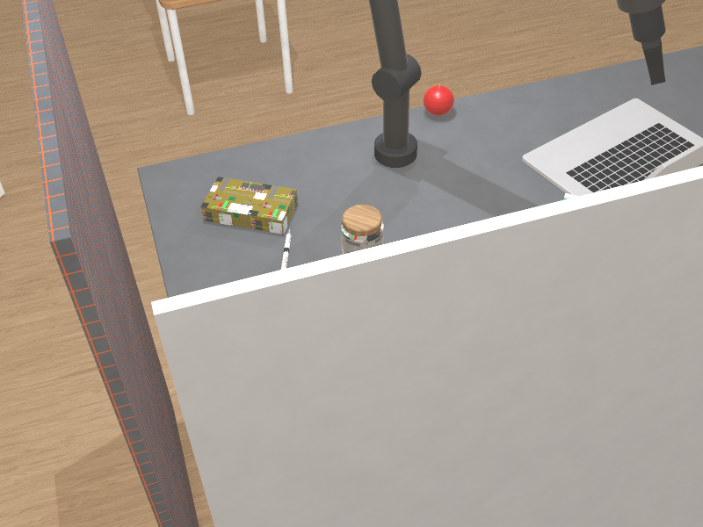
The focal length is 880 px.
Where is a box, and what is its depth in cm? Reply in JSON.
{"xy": [250, 205], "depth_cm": 162.9}
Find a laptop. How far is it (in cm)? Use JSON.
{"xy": [617, 150], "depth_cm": 174.7}
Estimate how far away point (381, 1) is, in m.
1.522
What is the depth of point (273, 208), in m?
1.620
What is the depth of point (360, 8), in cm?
374.8
